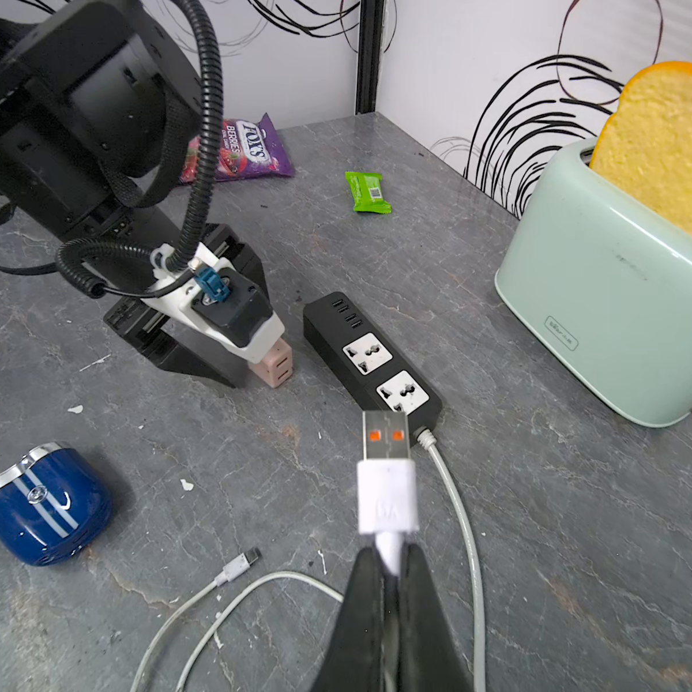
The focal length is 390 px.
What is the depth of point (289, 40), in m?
0.64
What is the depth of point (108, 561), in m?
0.26
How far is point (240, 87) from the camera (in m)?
0.64
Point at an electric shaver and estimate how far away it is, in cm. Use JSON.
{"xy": [46, 506], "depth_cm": 24.5}
